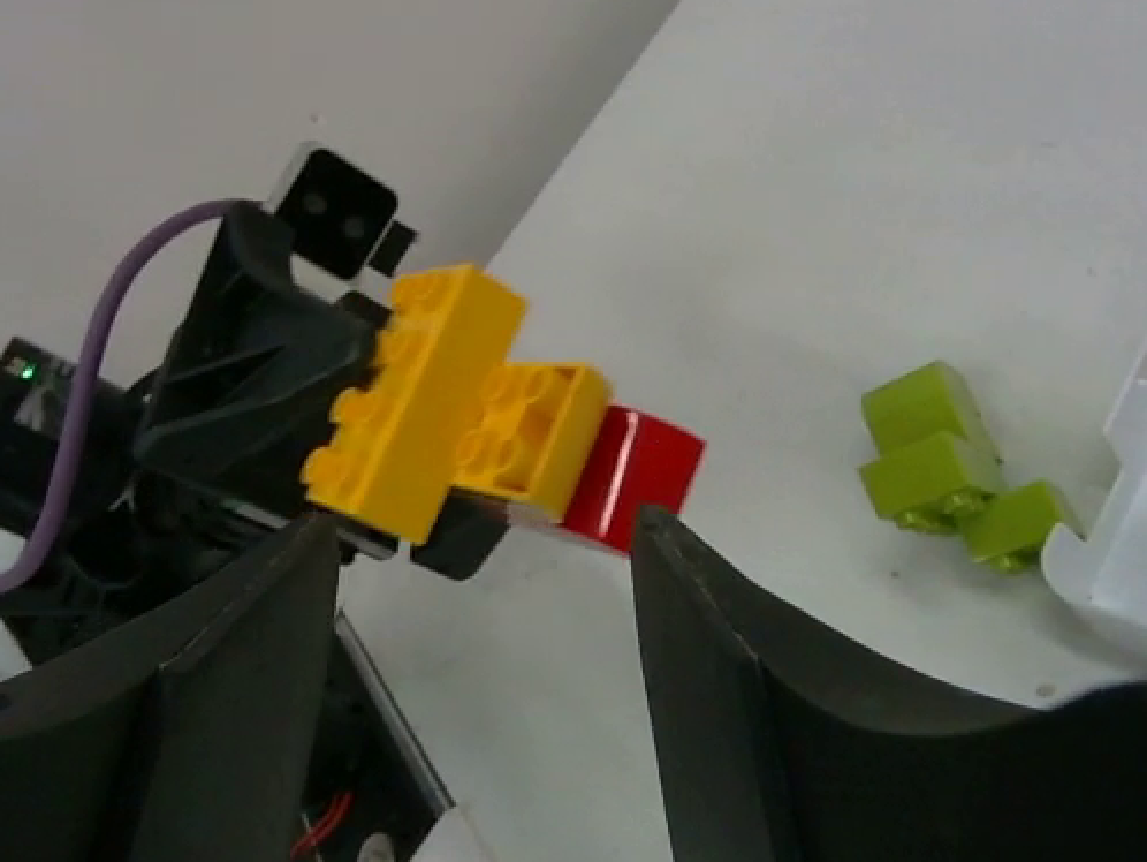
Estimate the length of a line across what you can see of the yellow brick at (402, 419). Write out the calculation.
Actual span ≈ 6.4 cm
Endpoints: (358, 519), (470, 267)
Span in pixels = √((470 - 358)² + (519 - 267)²) = 276 px
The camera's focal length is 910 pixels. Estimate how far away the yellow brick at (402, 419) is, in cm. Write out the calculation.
Depth = focal length × actual span / span in pixels = 910 × 6.4 / 276 = 21.1 cm
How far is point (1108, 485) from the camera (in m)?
0.319
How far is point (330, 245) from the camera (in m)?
0.354
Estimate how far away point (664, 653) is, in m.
0.119
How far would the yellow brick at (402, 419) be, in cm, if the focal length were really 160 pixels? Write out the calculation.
Depth = focal length × actual span / span in pixels = 160 × 6.4 / 276 = 3.7 cm
